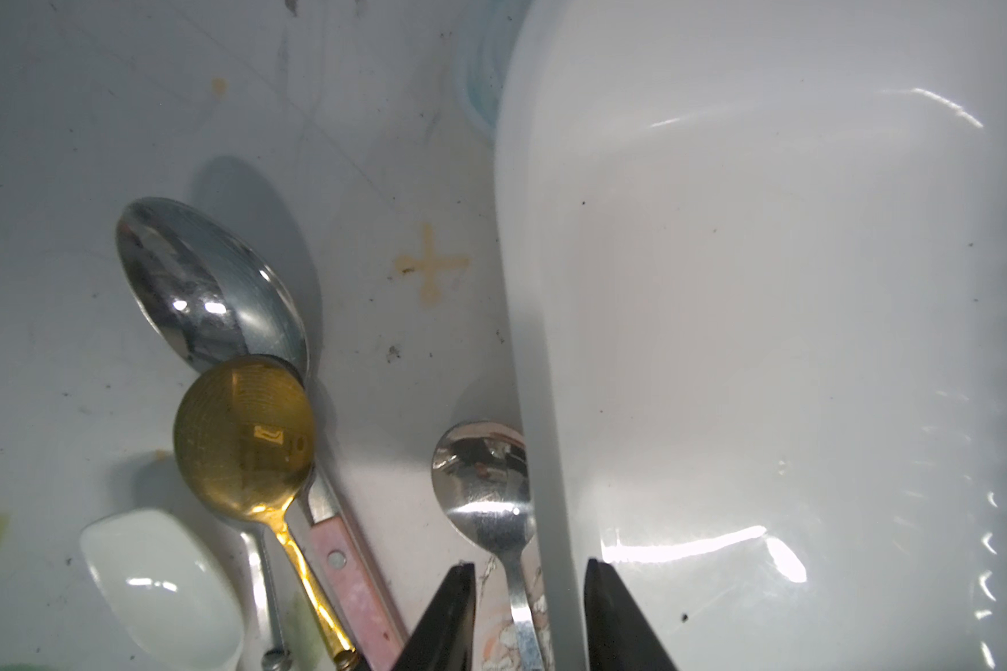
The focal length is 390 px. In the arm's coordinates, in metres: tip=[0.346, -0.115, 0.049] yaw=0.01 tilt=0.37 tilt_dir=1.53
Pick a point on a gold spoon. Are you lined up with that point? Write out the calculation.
Gold spoon: pixel (245, 425)
Where the gripper would land: (531, 516)
Gap right in the image ≈ -0.085 m
Gap up in the image ≈ 0.026 m
Image right, in the arm's axes = (cos(yaw), sin(yaw)) = (cos(0.01), sin(0.01)) = (1.000, 0.010)
Image up, in the arm's axes = (-sin(yaw), cos(yaw)) = (-0.010, 1.000)
Move = gap right × image right + gap up × image up = -0.085 × (1.000, 0.010) + 0.026 × (-0.010, 1.000) = (-0.085, 0.025) m
New position = tip + move = (0.346, -0.115) + (-0.085, 0.025) = (0.261, -0.090) m
Length of the move = √((-0.085)² + 0.025²) = 0.089 m
Lined up (within 0.02 m)? 0.089 ≥ 0.02, so no
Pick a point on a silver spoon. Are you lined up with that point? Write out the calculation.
Silver spoon: pixel (479, 463)
Where the gripper would land: (531, 516)
Gap right in the image ≈ -0.015 m
Gap up in the image ≈ 0.017 m
Image right, in the arm's axes = (cos(yaw), sin(yaw)) = (cos(0.01), sin(0.01)) = (1.000, 0.010)
Image up, in the arm's axes = (-sin(yaw), cos(yaw)) = (-0.010, 1.000)
Move = gap right × image right + gap up × image up = -0.015 × (1.000, 0.010) + 0.017 × (-0.010, 1.000) = (-0.015, 0.017) m
New position = tip + move = (0.346, -0.115) + (-0.015, 0.017) = (0.331, -0.098) m
Length of the move = √((-0.015)² + 0.017²) = 0.023 m
Lined up (within 0.02 m)? 0.023 ≥ 0.02, so no
